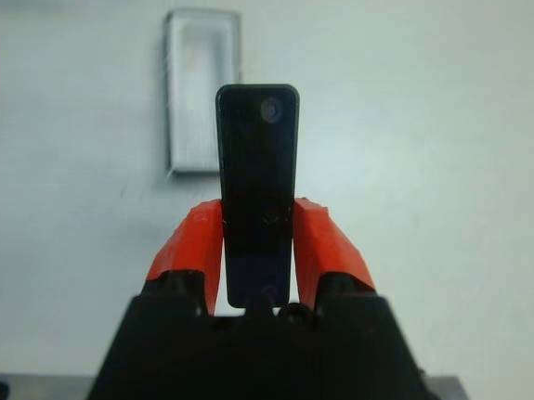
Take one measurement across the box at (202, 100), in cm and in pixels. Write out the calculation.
Actual span ≈ 11.0 cm
Edge pixels: (202, 8), (202, 173)
Apparent span = 173 - 8 = 165 px
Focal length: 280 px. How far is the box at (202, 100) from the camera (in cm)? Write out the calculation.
Depth = focal length * actual span / apparent span = 280 * 11.0 / 165 = 18.7 cm
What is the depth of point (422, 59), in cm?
22.9
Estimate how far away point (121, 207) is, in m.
0.186
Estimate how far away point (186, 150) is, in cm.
17.5
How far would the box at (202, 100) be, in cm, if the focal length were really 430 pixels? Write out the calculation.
Depth = focal length * actual span / apparent span = 430 * 11.0 / 165 = 28.7 cm
